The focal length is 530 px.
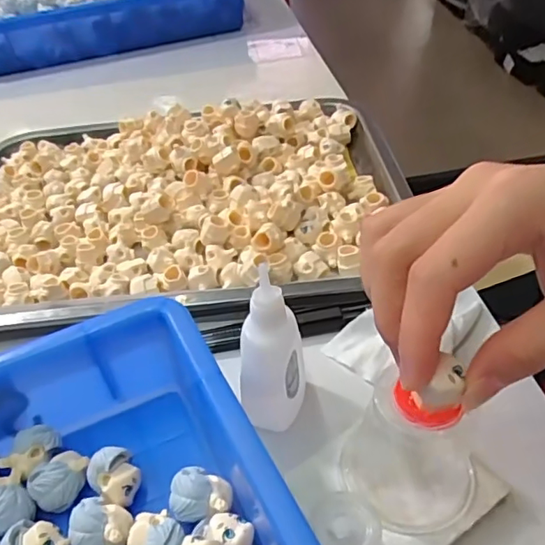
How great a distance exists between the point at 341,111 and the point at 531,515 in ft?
1.20

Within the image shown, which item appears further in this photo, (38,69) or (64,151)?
(38,69)

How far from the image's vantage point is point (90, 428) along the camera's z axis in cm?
27.9

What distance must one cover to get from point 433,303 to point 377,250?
3.1cm

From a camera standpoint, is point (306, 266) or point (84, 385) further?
point (306, 266)

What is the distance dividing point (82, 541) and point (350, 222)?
0.26 m

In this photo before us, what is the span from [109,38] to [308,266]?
49.0cm

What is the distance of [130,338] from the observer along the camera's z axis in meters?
0.26

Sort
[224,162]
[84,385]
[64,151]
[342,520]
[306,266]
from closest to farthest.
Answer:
[342,520]
[84,385]
[306,266]
[224,162]
[64,151]

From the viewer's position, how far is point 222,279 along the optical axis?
353 mm

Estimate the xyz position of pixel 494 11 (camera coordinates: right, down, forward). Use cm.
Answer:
(92.7, -108.5, 243.3)

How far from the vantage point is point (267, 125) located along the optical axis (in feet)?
1.52

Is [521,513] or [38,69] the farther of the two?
[38,69]

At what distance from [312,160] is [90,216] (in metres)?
0.18

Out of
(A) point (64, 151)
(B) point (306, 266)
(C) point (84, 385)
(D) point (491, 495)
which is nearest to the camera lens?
(D) point (491, 495)

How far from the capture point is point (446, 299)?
18.3 cm

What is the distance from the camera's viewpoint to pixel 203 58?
2.287 feet

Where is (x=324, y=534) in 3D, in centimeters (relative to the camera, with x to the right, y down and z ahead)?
(2.0, 9.9, 19.4)

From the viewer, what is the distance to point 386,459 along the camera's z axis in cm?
24.9

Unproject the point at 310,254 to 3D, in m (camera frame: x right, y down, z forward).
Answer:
(0.025, -0.011, 0.360)

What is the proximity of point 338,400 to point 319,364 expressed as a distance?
0.03 metres

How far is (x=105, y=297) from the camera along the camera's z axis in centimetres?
33.6

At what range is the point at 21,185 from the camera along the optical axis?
445mm
